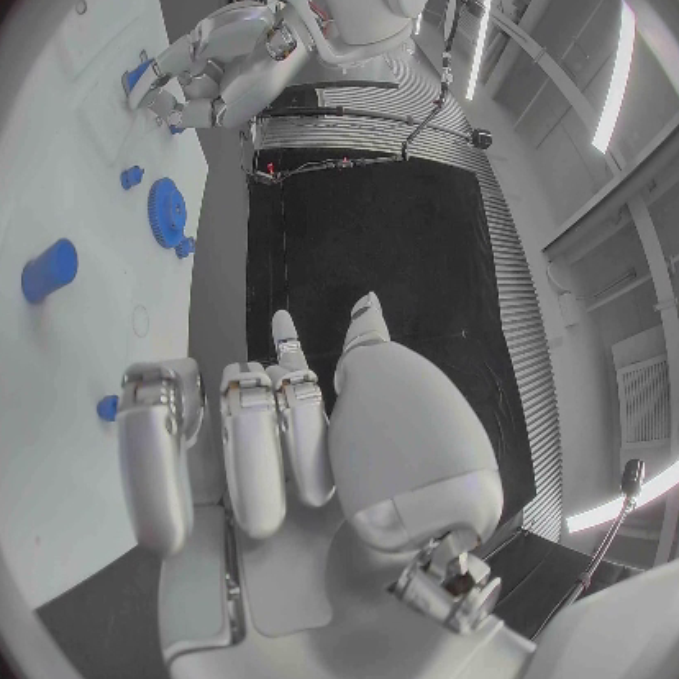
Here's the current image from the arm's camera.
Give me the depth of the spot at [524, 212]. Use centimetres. 138.1 cm.
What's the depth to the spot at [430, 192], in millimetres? 1049 mm.
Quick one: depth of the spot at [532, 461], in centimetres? 98.9 cm.
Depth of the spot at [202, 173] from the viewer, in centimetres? 27.5 cm.
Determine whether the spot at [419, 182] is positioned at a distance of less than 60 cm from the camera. No.
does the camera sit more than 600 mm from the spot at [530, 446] Yes.
